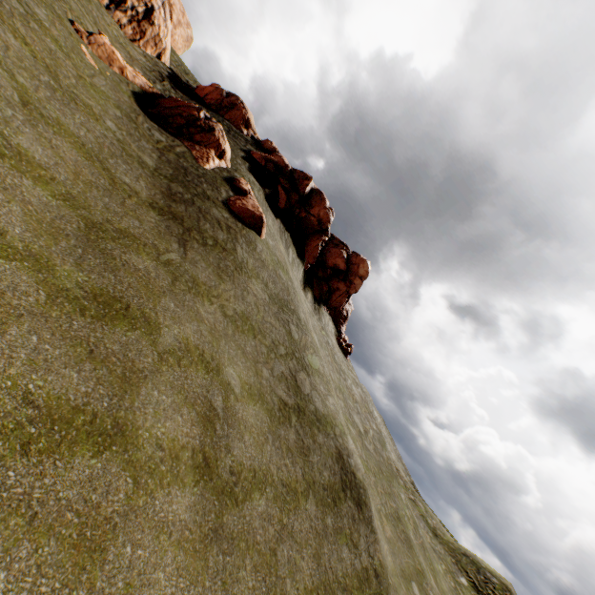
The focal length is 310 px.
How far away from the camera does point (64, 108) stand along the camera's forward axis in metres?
11.1

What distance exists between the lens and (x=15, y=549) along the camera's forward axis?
170 inches

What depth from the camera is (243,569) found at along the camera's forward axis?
8121 mm

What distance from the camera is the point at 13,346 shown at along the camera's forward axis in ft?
18.0

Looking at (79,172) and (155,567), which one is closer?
(155,567)

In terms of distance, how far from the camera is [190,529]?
23.7ft

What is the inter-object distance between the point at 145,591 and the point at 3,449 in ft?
12.1

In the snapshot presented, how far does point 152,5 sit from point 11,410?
34031 mm

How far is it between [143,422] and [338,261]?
103ft

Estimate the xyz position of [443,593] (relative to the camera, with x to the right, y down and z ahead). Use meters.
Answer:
(11.15, 22.62, 23.15)

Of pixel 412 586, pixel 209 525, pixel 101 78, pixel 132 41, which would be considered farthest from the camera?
pixel 132 41

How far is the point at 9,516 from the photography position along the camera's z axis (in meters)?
4.40

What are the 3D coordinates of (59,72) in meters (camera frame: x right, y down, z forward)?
(-9.47, -8.92, 12.20)

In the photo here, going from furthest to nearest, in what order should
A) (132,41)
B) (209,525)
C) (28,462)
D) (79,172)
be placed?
(132,41) > (79,172) > (209,525) > (28,462)

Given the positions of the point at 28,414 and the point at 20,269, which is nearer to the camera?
the point at 28,414

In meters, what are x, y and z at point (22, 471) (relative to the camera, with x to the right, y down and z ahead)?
(-4.33, 2.73, 4.78)

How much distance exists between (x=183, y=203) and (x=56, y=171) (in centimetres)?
589

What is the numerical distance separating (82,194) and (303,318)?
47.7ft

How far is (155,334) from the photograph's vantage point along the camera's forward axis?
8.96m

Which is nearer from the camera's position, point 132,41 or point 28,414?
point 28,414

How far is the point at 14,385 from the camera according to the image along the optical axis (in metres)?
5.21

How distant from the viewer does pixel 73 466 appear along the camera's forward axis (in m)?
5.49

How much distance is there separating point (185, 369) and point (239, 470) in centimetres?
369
